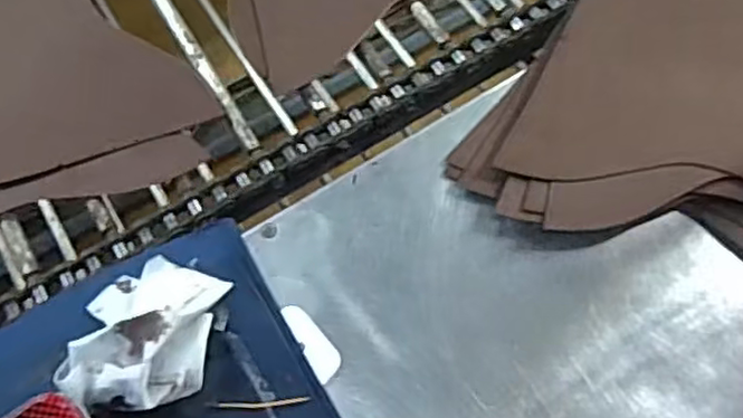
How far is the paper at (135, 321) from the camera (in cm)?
43.6
